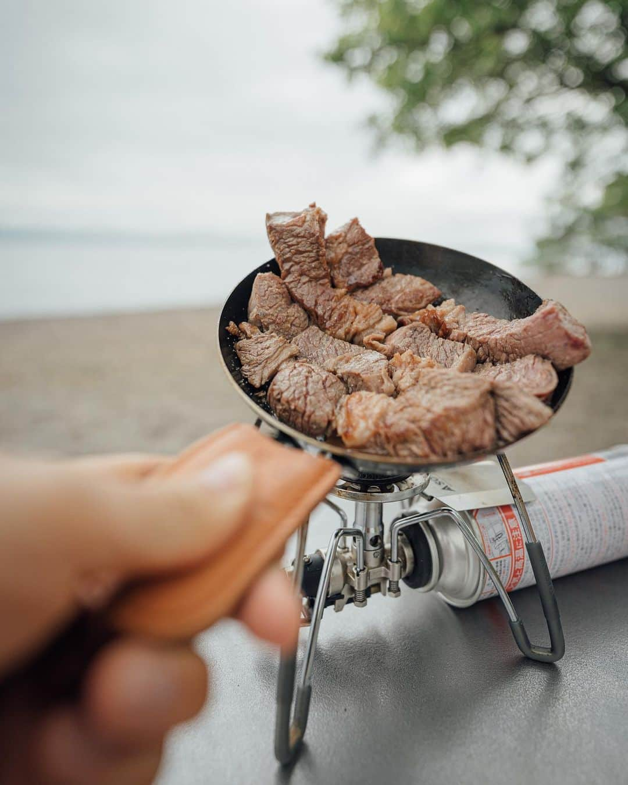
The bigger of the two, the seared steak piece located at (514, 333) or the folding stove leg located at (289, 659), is the folding stove leg.
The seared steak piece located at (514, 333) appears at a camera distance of 33.6 centimetres.
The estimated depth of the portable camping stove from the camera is 35.7 centimetres.
